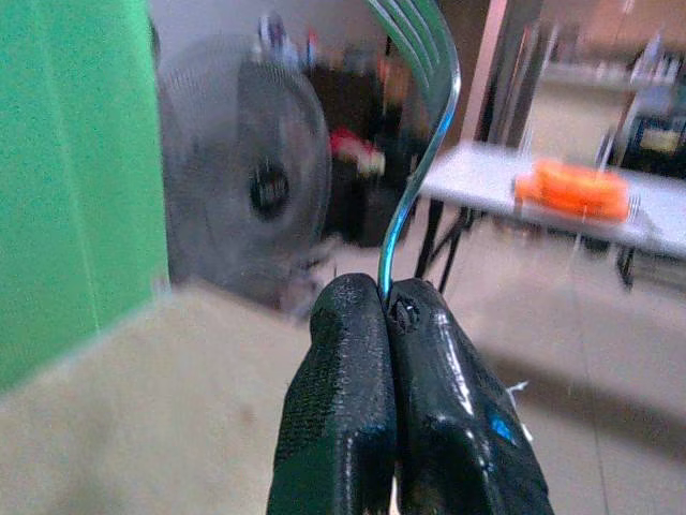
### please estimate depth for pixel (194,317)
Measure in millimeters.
Approx. 423 millimeters.

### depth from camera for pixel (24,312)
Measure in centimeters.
Approx. 30.9 centimeters.

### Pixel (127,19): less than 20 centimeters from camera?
No.

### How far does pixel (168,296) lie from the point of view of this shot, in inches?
Approx. 17.4 inches.

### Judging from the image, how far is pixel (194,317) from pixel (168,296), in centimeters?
Approx. 4.2 centimeters.

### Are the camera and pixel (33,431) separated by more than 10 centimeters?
Yes.

